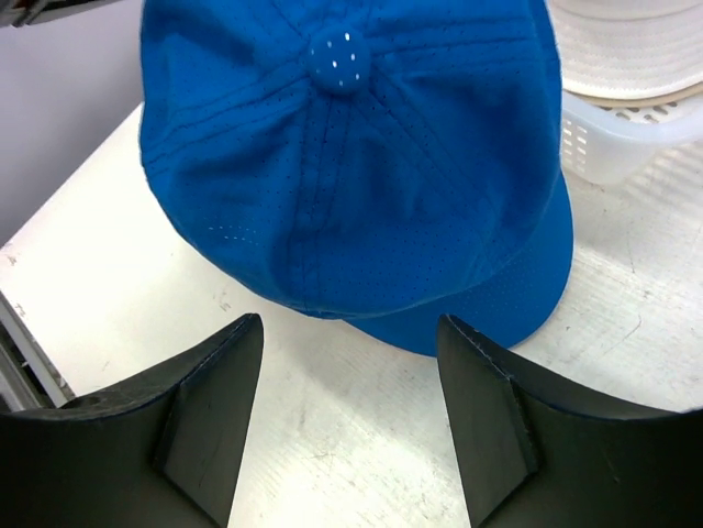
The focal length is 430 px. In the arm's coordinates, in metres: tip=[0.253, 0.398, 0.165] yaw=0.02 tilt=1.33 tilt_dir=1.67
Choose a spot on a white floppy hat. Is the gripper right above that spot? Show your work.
White floppy hat: pixel (628, 52)
Where the gripper would land: (340, 317)
Error right in the picture: about 0.171 m
Error up in the picture: about 0.219 m
Picture right, in the arm's axes = (cos(yaw), sin(yaw)) = (cos(0.02), sin(0.02)) = (1.000, 0.020)
Picture up, in the arm's axes = (-sin(yaw), cos(yaw)) = (-0.020, 1.000)
Move = error right * picture right + error up * picture up = 0.171 * (1.000, 0.020) + 0.219 * (-0.020, 1.000) = (0.167, 0.222) m
Goal = tip + move = (0.253, 0.398) + (0.167, 0.222) = (0.420, 0.620) m
Length of the move = sqrt(0.167^2 + 0.222^2) = 0.278 m
Lined up (within 0.02 m)? 0.278 >= 0.02, so no
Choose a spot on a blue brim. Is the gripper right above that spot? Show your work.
Blue brim: pixel (513, 303)
Where the gripper would land: (340, 317)
Error right in the picture: about 0.067 m
Error up in the picture: about 0.044 m
Picture right, in the arm's axes = (cos(yaw), sin(yaw)) = (cos(0.02), sin(0.02)) = (1.000, 0.020)
Picture up, in the arm's axes = (-sin(yaw), cos(yaw)) = (-0.020, 1.000)
Move = error right * picture right + error up * picture up = 0.067 * (1.000, 0.020) + 0.044 * (-0.020, 1.000) = (0.066, 0.045) m
Goal = tip + move = (0.253, 0.398) + (0.066, 0.045) = (0.319, 0.443) m
Length of the move = sqrt(0.066^2 + 0.045^2) = 0.080 m
Lined up (within 0.02 m)? 0.080 >= 0.02, so no
